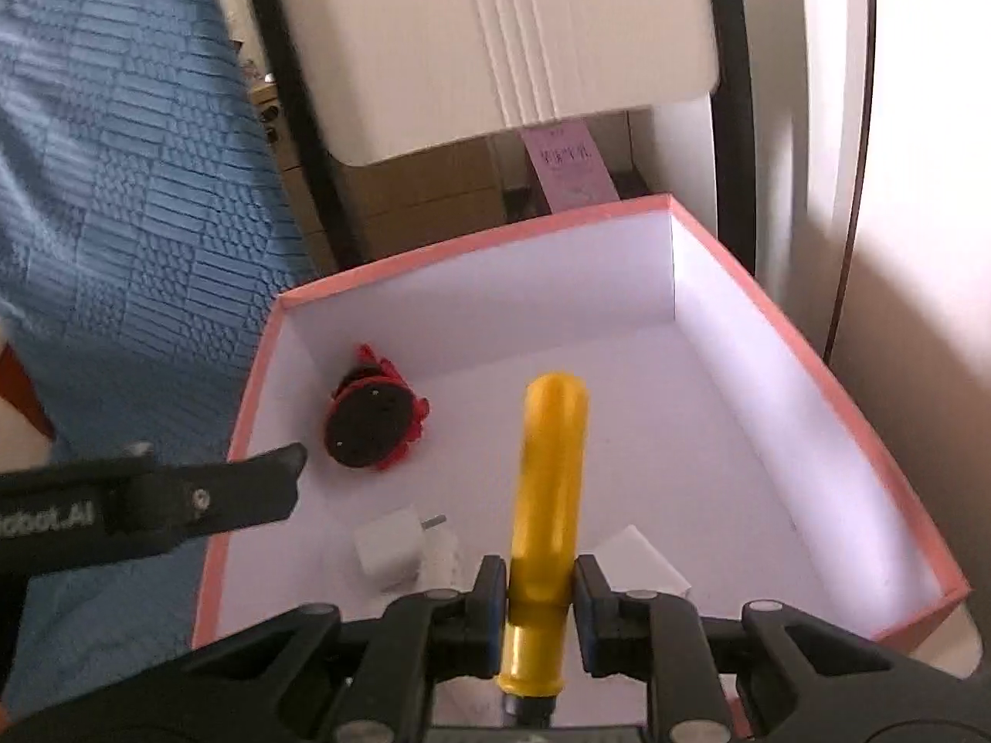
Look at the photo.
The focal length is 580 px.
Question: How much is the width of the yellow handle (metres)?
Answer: about 0.014 metres

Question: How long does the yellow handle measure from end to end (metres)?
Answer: about 0.072 metres

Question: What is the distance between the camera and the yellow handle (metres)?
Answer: about 0.124 metres

